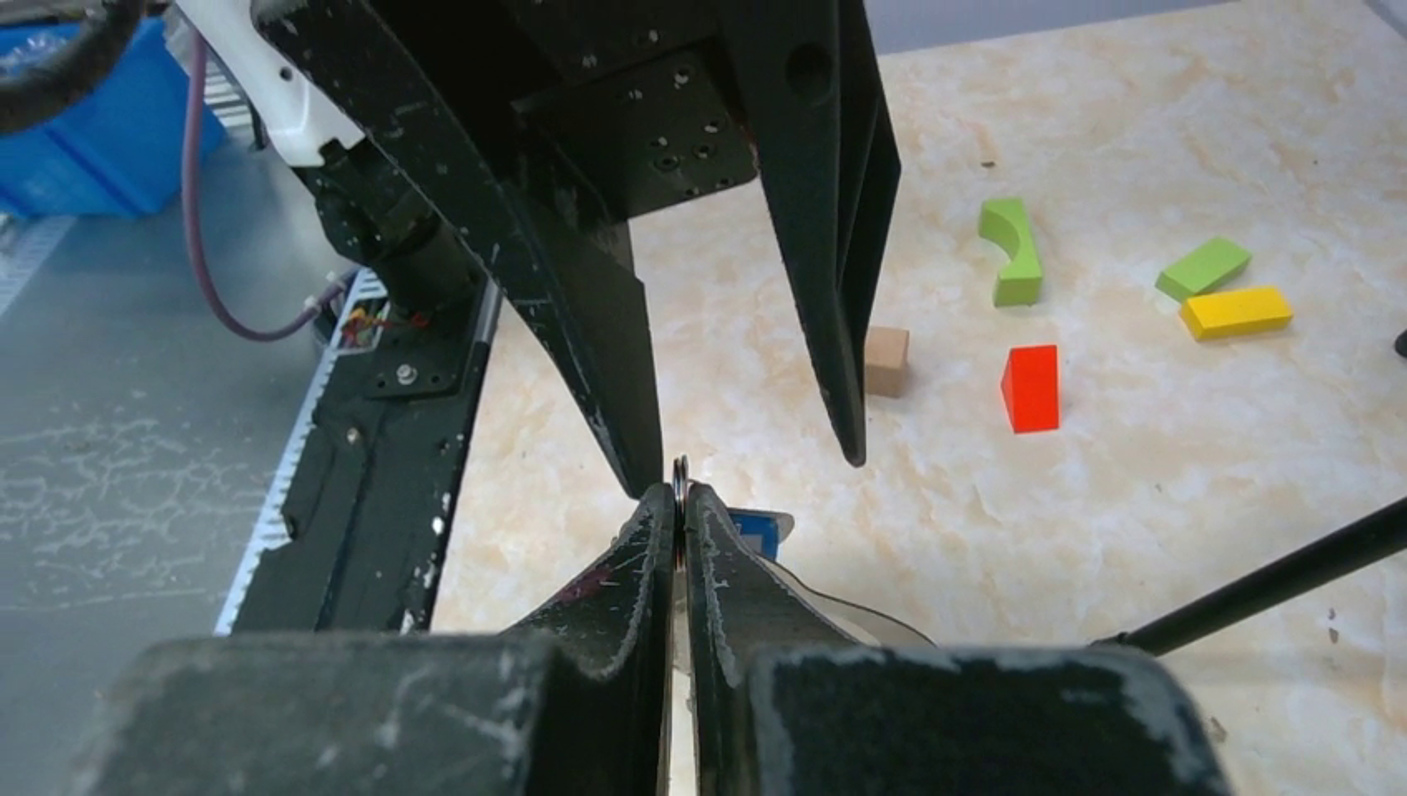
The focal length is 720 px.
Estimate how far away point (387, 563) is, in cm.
42.3
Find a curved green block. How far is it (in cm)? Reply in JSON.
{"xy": [1004, 224], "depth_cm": 47.6}
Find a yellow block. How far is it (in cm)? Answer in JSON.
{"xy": [1248, 310], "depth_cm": 41.4}
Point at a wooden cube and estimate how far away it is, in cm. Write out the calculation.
Location: (886, 340)
Opposite edges: (884, 395), (887, 329)
Size in the image = √((887 − 884)² + (395 − 329)²) = 66 px
Actual size ≈ 4.0 cm
Distance from the camera = focal length × actual size / size in the image = 720 × 4.0 / 66 = 43.6 cm
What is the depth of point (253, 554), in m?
0.44
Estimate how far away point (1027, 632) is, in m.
0.35
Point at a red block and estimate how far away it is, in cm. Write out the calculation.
Location: (1032, 364)
Opposite edges: (1028, 347), (1031, 432)
Size in the image = √((1031 − 1028)² + (432 − 347)²) = 85 px
Actual size ≈ 4.8 cm
Distance from the camera = focal length × actual size / size in the image = 720 × 4.8 / 85 = 40.7 cm
